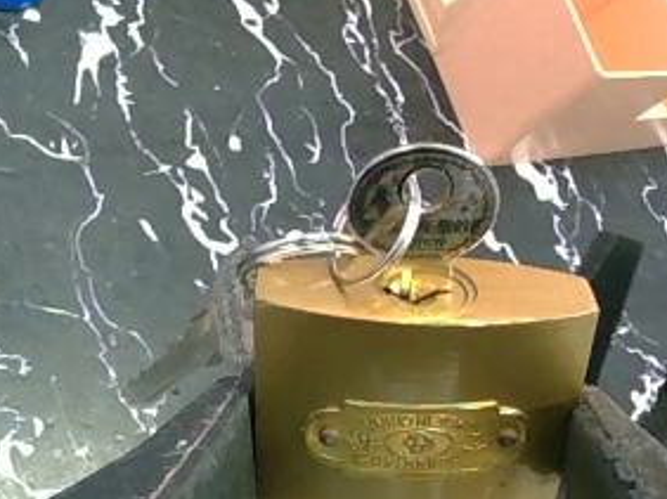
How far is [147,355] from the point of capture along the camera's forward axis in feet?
1.104

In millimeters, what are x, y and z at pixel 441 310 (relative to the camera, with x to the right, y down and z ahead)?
(15, 8, 125)

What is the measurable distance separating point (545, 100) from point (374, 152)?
82 millimetres

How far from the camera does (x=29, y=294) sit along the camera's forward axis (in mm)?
325

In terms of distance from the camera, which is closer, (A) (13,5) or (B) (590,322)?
(B) (590,322)

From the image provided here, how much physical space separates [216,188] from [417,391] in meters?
0.264

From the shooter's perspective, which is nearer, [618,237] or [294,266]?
[294,266]

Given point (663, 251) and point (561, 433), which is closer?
point (561, 433)

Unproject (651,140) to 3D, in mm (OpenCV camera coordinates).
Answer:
(188, -64, 535)

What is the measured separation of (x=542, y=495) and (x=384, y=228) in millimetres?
47

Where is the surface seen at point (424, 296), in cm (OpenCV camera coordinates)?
(1.3, 0.7, 12.7)

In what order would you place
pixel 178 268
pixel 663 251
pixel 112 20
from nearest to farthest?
pixel 178 268 → pixel 112 20 → pixel 663 251

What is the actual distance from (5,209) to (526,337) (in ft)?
0.828

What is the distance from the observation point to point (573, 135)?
0.468 meters

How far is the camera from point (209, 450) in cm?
11.1

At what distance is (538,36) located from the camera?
42.1 centimetres

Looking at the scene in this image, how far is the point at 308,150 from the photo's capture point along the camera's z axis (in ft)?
1.355

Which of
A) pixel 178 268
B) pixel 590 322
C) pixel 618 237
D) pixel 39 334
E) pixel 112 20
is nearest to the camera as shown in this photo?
pixel 590 322

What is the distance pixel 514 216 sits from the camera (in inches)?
18.25

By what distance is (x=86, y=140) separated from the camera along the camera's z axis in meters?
0.360

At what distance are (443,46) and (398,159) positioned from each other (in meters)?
0.365

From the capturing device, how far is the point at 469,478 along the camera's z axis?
130 millimetres

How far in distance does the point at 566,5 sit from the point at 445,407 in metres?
0.319
